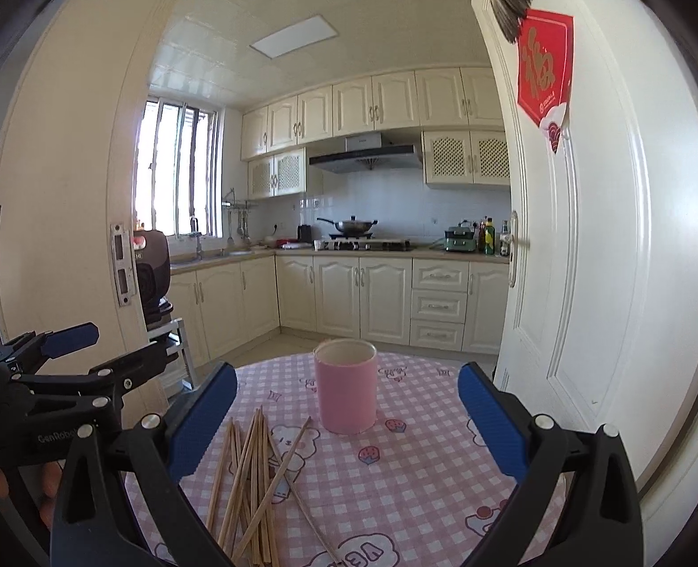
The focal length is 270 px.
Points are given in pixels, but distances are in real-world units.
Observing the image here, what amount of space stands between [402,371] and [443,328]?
4.953 ft

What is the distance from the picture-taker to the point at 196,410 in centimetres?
7.2

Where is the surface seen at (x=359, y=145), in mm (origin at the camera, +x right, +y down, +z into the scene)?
(88, -1119, 2023)

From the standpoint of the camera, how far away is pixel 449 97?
1.611 m

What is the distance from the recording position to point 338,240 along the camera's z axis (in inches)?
87.89

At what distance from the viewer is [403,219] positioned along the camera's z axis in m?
2.336

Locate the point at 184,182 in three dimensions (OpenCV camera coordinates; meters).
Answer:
(-1.470, -0.903, 2.019)

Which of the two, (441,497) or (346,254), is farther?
(346,254)

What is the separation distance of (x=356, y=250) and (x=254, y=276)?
83.3cm

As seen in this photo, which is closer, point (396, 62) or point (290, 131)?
point (396, 62)

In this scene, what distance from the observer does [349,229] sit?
2237 millimetres

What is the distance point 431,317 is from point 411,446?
5.491 ft

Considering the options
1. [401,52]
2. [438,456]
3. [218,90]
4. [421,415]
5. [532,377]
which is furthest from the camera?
[218,90]

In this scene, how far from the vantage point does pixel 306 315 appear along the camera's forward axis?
233.0cm

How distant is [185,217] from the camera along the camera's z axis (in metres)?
2.075

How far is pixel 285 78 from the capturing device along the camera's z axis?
1.828 m

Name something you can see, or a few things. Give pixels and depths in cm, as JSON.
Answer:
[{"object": "holder", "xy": [346, 388], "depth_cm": 29.5}, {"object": "chopsticks", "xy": [254, 481], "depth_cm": 22.1}]

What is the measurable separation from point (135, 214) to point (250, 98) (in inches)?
60.36
